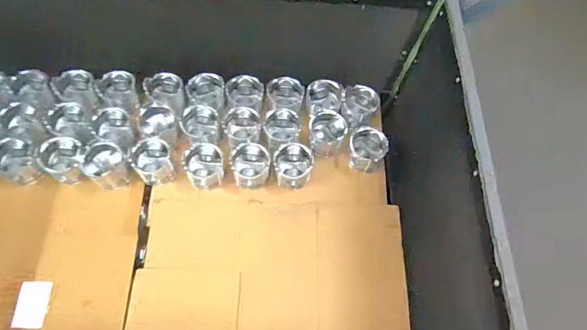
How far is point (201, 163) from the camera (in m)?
0.911
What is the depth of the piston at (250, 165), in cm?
95.5
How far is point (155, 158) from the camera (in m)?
0.902
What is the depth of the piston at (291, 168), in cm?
95.9
